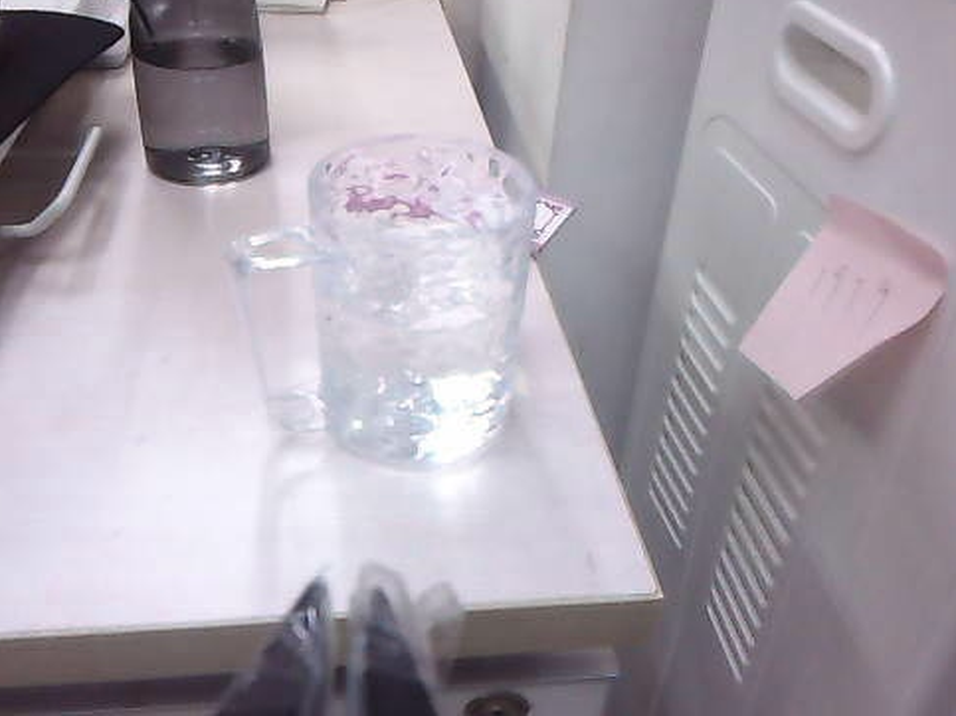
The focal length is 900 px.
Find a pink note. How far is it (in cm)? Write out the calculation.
Position in the image: (865, 281)
Edges: (792, 396), (899, 226)
Span in the image = sqrt((899 - 792)**2 + (396 - 226)**2) = 201 px
Actual span ~ 7.4 cm
Distance = focal length * actual span / span in the image = 900 * 7.4 / 201 = 33.1 cm
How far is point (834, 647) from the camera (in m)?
0.379
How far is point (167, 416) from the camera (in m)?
0.342
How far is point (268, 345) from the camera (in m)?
0.382
